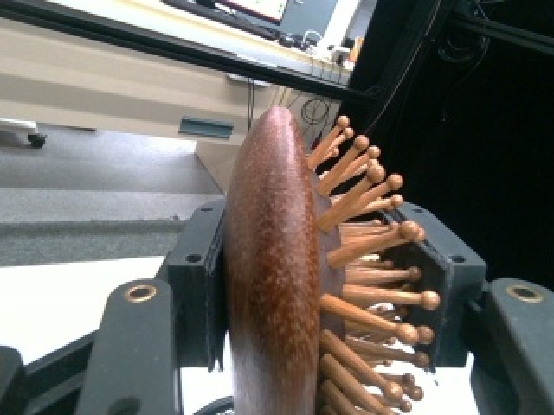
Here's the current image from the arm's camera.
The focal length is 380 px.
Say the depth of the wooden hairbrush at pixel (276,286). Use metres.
0.068
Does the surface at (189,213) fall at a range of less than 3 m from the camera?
Yes.
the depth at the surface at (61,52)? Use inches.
41.8
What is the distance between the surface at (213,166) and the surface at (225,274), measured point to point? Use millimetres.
1883
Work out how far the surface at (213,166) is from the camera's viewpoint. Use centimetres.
192.7
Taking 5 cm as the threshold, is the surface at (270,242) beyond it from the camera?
Yes.
